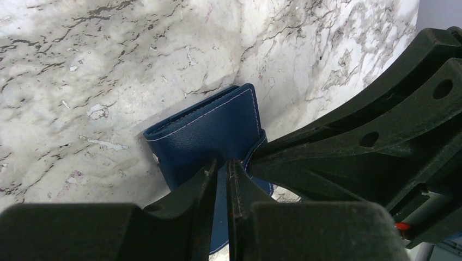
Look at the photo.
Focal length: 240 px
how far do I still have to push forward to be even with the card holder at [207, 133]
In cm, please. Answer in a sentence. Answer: The remaining forward travel before the fingers are even with the card holder at [207, 133] is 0.9 centimetres.
